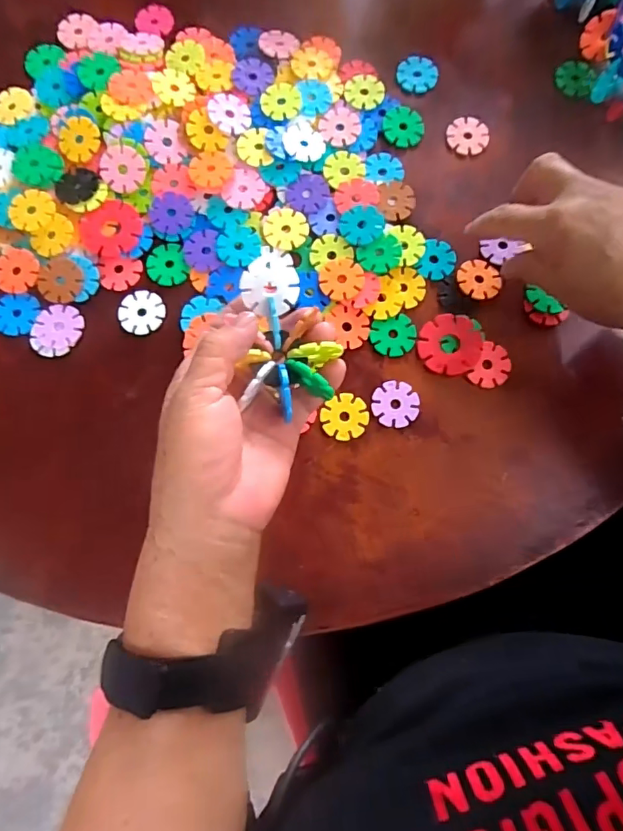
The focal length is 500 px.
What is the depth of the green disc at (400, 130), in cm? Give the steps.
Opposite edges: (402, 105), (402, 149)
Actual size ≈ 3.3 cm
Size in pixels = 149 - 105 = 44 px
Distance from the camera = focal length · actual size / size in pixels = 500 · 3.3 / 44 = 37.5 cm
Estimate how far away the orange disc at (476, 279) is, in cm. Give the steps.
Opposite edges: (455, 279), (502, 279)
Actual size ≈ 3.3 cm
Size in pixels = 502 - 455 = 47 px
Distance from the camera = focal length · actual size / size in pixels = 500 · 3.3 / 47 = 35.1 cm
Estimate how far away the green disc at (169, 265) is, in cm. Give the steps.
Opposite edges: (167, 243), (167, 287)
Actual size ≈ 3.1 cm
Size in pixels = 287 - 243 = 44 px
Distance from the camera = focal length · actual size / size in pixels = 500 · 3.1 / 44 = 35.2 cm
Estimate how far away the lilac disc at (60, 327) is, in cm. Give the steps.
Opposite edges: (30, 330), (83, 330)
Actual size ≈ 3.7 cm
Size in pixels = 83 - 30 = 53 px
Distance from the camera = focal length · actual size / size in pixels = 500 · 3.7 / 53 = 34.9 cm
